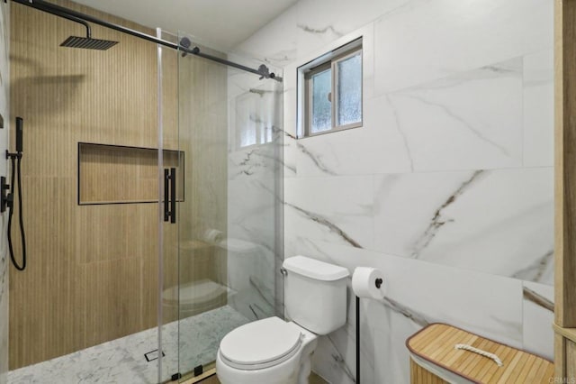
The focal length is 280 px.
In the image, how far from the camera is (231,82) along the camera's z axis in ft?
6.29

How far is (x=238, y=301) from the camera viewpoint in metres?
1.98

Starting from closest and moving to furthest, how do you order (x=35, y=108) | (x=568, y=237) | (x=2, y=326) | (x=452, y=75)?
1. (x=568, y=237)
2. (x=452, y=75)
3. (x=2, y=326)
4. (x=35, y=108)

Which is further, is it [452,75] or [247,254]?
[247,254]

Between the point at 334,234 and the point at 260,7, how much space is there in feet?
5.88

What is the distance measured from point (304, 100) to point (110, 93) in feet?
5.21

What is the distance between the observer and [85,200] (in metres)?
2.24

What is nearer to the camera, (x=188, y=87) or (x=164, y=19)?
(x=188, y=87)

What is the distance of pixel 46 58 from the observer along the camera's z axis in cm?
202

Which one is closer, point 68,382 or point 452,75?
point 452,75

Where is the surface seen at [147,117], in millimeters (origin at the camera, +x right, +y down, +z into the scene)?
(-1243, -655, 2486)

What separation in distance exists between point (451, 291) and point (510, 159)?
2.01 feet

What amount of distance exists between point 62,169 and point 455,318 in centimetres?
265

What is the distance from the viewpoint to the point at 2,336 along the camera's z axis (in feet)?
5.45

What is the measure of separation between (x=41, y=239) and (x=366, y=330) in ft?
7.51

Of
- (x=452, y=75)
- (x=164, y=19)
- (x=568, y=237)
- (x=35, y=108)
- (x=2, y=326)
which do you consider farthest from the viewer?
(x=164, y=19)

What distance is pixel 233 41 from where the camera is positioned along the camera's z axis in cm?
266

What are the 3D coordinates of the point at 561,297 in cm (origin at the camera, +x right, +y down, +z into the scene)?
(74, 29, 76)

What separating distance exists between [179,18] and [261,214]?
175cm

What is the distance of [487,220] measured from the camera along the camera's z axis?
1.17 m

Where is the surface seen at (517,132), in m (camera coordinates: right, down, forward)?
(0.89, -0.23, 1.09)

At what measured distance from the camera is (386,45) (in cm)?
151

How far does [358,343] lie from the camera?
1.50 meters
